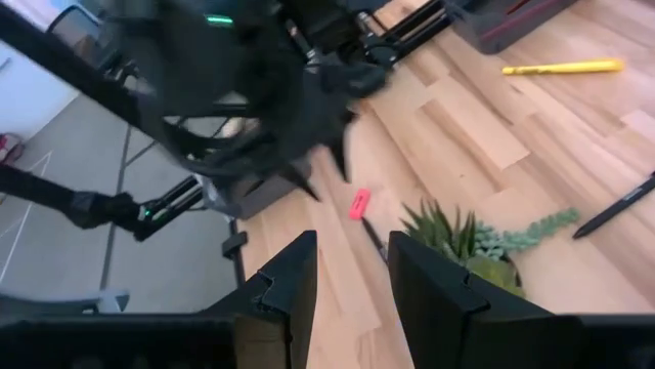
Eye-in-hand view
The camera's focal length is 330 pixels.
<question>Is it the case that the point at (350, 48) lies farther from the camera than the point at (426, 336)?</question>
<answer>Yes.</answer>
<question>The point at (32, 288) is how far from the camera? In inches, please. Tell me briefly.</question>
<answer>Close to 109.7 in.</answer>
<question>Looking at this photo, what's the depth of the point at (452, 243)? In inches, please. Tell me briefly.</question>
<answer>Around 13.1 in.</answer>
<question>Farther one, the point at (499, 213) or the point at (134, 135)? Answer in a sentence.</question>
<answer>The point at (134, 135) is farther.</answer>
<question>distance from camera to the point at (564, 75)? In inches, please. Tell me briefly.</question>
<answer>Approximately 18.0 in.</answer>
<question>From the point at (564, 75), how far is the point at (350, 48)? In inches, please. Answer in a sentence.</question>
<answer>I get 13.2 in.</answer>
